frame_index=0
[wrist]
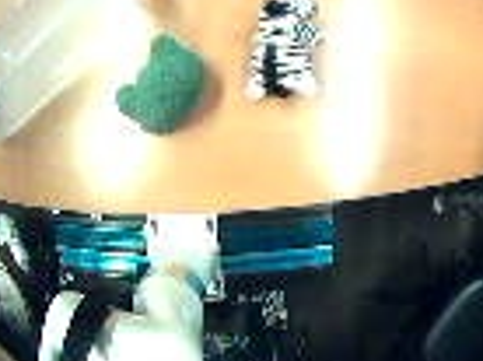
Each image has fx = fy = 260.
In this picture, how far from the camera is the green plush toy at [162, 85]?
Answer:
Close to 14.3 in.
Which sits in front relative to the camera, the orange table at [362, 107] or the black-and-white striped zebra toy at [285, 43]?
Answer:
Looks like the black-and-white striped zebra toy.
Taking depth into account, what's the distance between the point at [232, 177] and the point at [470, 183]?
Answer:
Somewhere around 50.1 in.
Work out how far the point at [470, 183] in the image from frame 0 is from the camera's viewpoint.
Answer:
It's about 39.4 in away.
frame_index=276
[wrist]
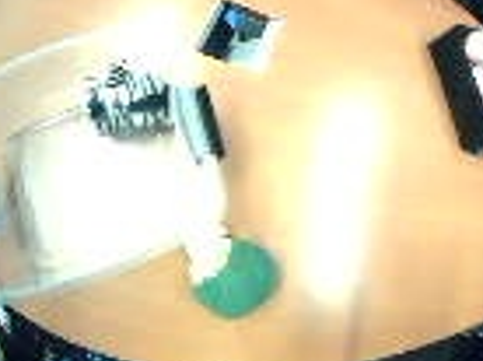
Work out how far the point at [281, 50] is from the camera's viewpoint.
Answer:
Around 21.6 in.
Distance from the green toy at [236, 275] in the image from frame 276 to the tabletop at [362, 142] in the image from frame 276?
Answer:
Around 15.1 in.
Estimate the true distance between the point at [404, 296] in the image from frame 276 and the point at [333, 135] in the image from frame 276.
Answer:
They're about 16.4 in apart.
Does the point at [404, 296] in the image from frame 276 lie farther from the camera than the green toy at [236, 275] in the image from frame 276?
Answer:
Yes.
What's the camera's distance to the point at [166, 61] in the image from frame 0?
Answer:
14.2 in, roughly.
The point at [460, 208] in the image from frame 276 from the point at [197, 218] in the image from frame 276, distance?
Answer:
approx 26.3 in
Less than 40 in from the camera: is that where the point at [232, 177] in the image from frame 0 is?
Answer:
Yes.
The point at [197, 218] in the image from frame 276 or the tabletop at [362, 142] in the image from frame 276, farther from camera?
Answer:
The tabletop at [362, 142] in the image from frame 276 is the more distant one.
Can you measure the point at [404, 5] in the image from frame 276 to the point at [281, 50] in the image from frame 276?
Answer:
19.9 in or so.
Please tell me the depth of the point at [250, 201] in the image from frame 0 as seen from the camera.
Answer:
The depth is 19.0 in.
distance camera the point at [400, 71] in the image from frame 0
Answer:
It's roughly 16.9 in from the lens.
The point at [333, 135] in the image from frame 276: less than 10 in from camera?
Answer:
No.
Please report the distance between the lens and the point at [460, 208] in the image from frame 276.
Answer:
It's roughly 21.9 in from the lens.
